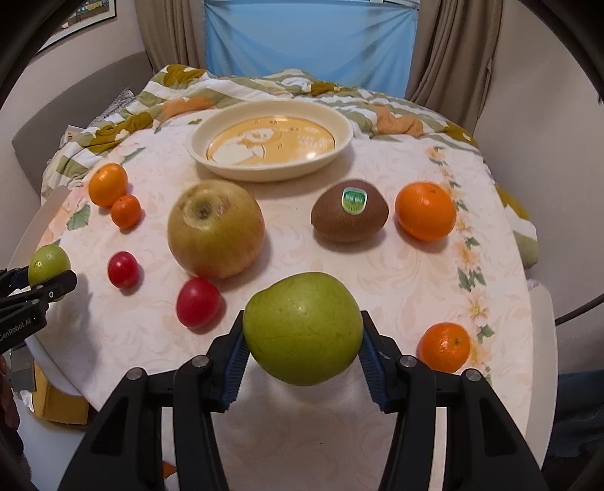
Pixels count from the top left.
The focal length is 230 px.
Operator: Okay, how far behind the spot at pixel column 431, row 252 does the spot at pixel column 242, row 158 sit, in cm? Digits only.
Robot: 5.8
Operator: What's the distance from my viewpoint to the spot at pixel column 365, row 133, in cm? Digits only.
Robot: 64.0
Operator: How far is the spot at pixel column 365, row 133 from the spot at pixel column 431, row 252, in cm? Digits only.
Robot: 59.9
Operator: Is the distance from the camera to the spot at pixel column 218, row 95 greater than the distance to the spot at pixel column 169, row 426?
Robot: Yes
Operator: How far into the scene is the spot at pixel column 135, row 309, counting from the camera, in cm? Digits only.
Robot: 15.1
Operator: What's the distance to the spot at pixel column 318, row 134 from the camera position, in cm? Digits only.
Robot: 28.0
